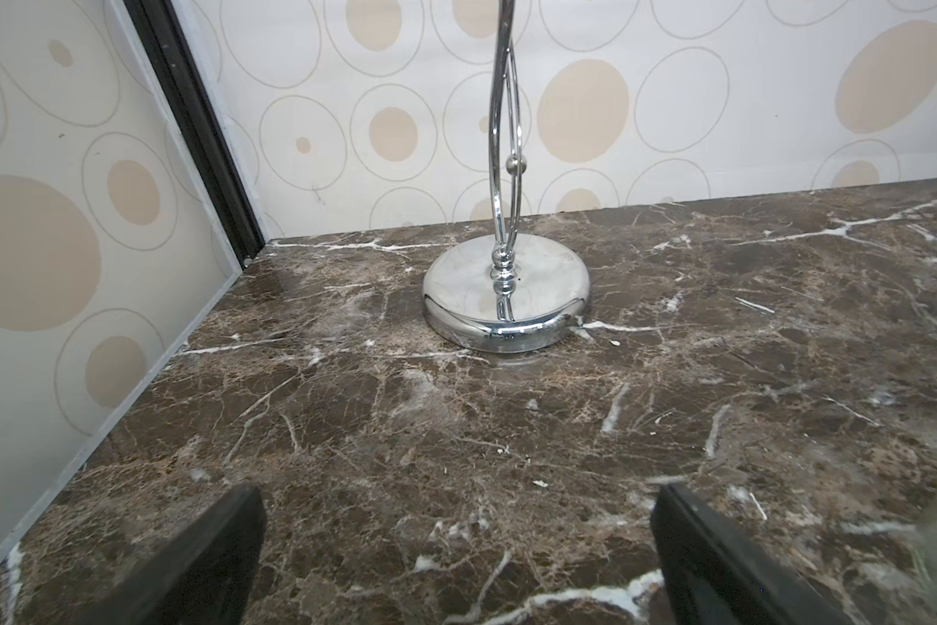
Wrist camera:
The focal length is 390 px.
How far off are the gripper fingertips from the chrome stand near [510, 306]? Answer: 21.4 cm
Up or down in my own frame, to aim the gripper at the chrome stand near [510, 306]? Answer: down
